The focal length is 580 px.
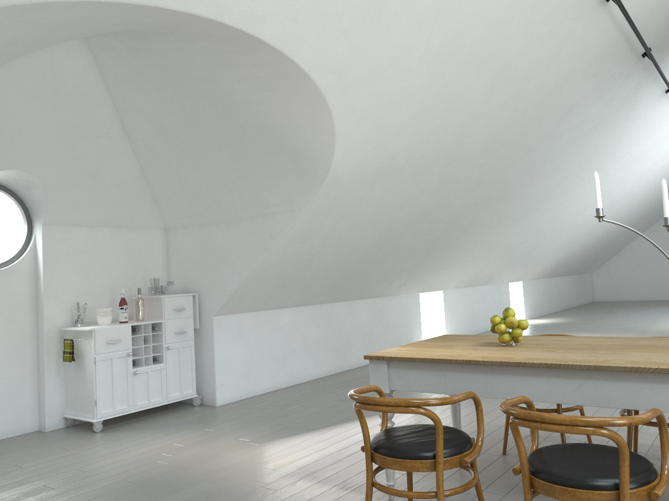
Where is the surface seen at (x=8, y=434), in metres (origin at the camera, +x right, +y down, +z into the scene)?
(-2.86, 1.76, 5.07)

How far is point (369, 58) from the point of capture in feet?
13.3

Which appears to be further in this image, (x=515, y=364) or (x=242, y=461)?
(x=242, y=461)

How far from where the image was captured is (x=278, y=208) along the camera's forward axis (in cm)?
540

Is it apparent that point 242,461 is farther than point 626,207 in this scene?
No

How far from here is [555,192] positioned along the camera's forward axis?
9.19 metres

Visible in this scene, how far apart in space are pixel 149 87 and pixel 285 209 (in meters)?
1.58

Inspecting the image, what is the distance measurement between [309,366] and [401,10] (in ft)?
14.9

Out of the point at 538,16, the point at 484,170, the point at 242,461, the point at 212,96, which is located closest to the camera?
the point at 242,461

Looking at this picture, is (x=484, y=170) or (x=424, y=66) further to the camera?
(x=484, y=170)

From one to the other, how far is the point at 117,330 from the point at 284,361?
210cm

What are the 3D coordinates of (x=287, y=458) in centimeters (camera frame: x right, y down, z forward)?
(-33, 157, 403)

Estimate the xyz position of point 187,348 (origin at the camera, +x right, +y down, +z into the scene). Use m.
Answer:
(-1.50, 1.17, 5.90)

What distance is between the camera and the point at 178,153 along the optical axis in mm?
5239

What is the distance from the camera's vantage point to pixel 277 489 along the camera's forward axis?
3.44m

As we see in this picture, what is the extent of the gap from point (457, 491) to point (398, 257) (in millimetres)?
5212

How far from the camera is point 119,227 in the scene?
235 inches

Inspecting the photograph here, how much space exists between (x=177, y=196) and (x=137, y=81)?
153 cm

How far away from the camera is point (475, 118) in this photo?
18.6 feet

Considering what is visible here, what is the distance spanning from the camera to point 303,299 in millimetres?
6906

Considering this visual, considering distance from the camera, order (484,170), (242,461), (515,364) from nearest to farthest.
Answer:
(515,364) → (242,461) → (484,170)

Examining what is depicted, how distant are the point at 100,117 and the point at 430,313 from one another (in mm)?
19982

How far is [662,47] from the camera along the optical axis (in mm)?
6868
